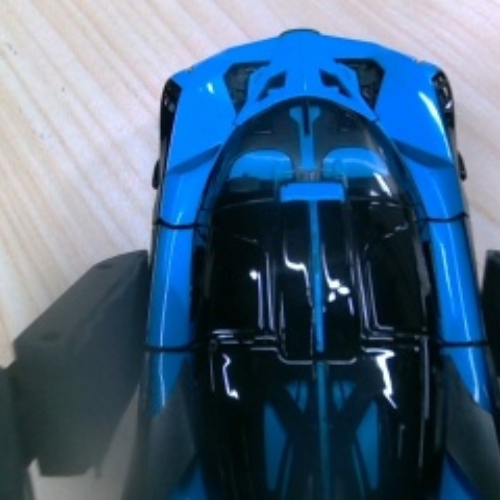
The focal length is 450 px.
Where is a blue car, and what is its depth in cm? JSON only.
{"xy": [319, 390], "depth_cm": 6.5}
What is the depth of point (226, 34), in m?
0.145
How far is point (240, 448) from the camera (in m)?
0.064
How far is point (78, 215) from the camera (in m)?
0.122
